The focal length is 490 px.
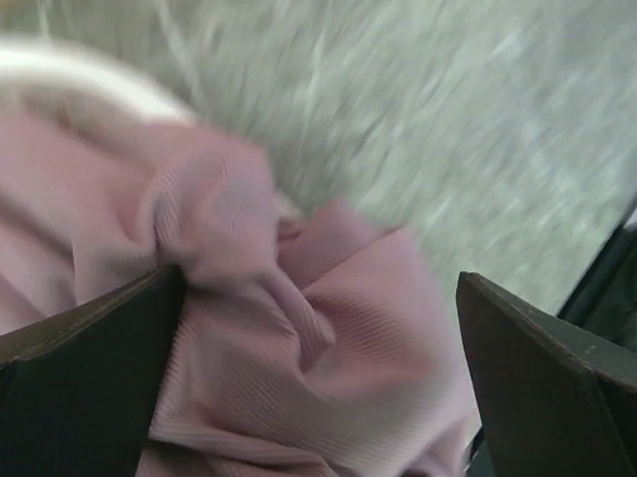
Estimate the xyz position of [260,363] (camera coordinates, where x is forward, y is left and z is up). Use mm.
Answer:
(142, 16, -35)

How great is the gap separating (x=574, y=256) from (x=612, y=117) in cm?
12.3

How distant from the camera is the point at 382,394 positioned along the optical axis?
0.148 metres

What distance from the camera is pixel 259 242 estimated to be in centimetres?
15.5

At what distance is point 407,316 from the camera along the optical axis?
16.5 centimetres

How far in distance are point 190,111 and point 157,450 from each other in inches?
7.36

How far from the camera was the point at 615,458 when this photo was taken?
0.063 meters

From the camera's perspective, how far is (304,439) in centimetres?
14.1

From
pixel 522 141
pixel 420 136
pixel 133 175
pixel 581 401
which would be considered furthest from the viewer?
pixel 522 141

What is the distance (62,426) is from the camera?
89 mm

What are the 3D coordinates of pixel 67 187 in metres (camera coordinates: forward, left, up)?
(0.159, 0.080, 0.016)

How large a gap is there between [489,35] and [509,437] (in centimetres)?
31.8

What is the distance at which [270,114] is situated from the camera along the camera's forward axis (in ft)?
0.947

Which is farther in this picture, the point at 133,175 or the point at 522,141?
the point at 522,141

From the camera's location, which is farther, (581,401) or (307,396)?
(307,396)

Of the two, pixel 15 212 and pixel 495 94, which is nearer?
pixel 15 212

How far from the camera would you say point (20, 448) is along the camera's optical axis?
78mm

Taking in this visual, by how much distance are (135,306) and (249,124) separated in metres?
0.185

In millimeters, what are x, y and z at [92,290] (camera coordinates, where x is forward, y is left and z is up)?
(148, 67, -15)

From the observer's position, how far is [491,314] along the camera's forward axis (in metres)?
0.114

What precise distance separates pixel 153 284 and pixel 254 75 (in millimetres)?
188

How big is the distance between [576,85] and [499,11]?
89 mm

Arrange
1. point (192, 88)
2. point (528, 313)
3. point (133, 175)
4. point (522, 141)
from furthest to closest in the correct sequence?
1. point (522, 141)
2. point (192, 88)
3. point (133, 175)
4. point (528, 313)
